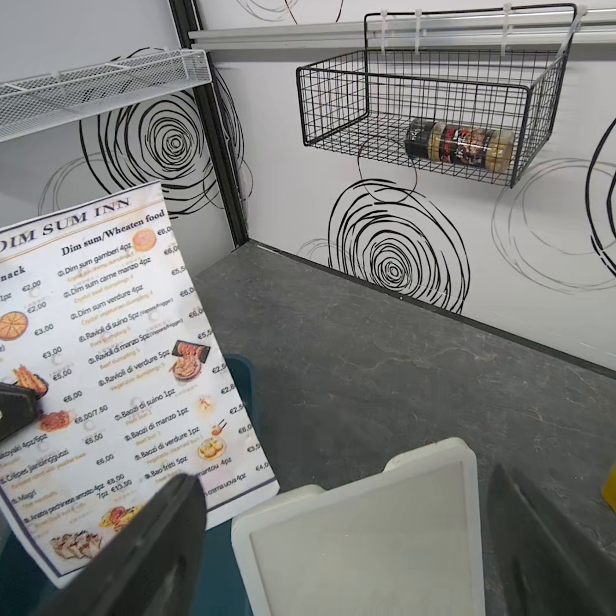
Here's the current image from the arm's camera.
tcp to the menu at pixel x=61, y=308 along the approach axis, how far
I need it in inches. 4.7 in.
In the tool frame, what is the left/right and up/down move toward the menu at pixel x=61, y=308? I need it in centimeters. 15.8 cm to the left, 2.7 cm down.
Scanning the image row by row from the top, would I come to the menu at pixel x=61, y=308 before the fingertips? Yes.
